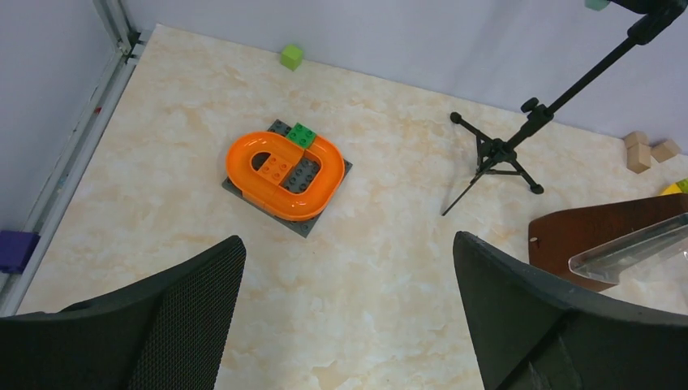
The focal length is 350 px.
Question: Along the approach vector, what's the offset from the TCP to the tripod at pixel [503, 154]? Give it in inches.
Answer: approx. 11.1 in

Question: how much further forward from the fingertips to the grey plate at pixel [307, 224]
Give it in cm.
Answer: approx. 18.2 cm

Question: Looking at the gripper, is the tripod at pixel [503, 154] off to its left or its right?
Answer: right

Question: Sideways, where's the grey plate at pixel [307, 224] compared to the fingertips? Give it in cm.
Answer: 5.5 cm left

